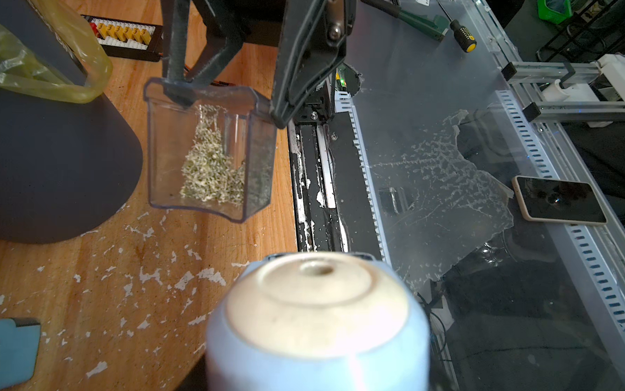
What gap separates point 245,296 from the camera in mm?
65

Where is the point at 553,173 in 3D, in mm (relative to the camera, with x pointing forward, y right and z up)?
(435, 461, 38)

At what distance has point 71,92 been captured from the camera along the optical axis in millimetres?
204

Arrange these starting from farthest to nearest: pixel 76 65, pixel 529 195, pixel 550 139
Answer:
pixel 550 139 → pixel 529 195 → pixel 76 65

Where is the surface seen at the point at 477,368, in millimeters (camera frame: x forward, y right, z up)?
(300, 214, -209)

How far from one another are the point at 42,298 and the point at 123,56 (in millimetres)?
372

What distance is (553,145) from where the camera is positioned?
46.2 centimetres

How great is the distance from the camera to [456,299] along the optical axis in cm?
32.9

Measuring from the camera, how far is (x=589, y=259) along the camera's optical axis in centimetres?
37.7

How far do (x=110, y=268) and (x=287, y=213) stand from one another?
9.02 inches

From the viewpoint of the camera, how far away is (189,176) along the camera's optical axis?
0.13m

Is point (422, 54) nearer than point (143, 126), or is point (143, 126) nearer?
point (143, 126)

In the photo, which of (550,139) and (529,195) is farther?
(550,139)

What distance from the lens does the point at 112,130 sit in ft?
0.94

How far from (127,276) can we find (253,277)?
1.046 feet

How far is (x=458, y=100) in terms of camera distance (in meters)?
0.48

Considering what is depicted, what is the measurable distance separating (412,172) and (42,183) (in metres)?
0.46
